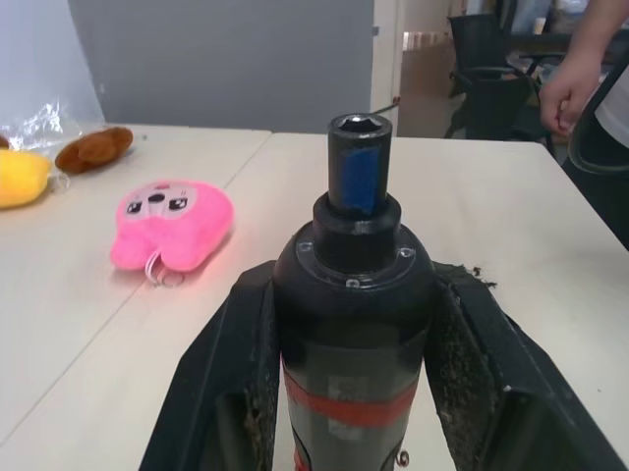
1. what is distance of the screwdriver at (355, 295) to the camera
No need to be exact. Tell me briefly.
That's 70 mm.
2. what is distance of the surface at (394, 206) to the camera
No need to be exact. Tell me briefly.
That's 74 mm.
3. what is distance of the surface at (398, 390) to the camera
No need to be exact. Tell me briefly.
That's 82 mm.
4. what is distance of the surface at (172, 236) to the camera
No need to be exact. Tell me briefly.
That's 285 mm.
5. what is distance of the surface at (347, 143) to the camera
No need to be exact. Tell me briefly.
That's 65 mm.
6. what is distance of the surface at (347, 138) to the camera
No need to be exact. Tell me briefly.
That's 65 mm.
